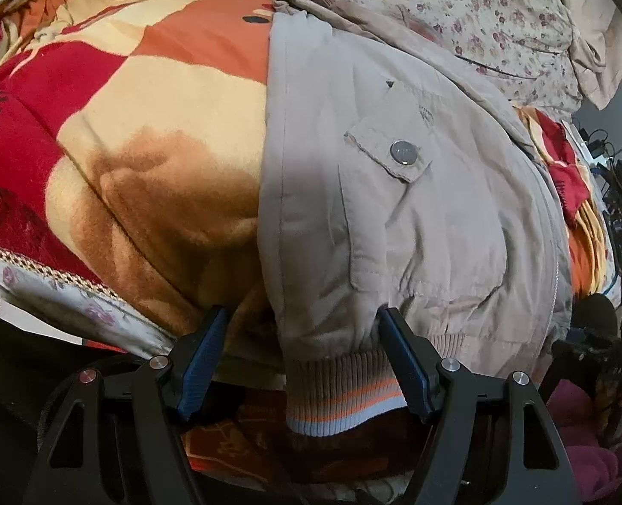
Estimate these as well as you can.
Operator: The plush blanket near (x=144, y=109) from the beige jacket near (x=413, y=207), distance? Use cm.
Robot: 15.7
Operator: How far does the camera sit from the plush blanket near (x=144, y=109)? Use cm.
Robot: 11.0
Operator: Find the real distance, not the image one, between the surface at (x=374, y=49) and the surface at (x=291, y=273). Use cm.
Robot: 23.5
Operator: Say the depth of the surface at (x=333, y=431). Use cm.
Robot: 10.1
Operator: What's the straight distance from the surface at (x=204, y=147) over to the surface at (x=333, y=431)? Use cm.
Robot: 14.9
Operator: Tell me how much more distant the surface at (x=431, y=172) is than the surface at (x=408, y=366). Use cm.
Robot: 5.9
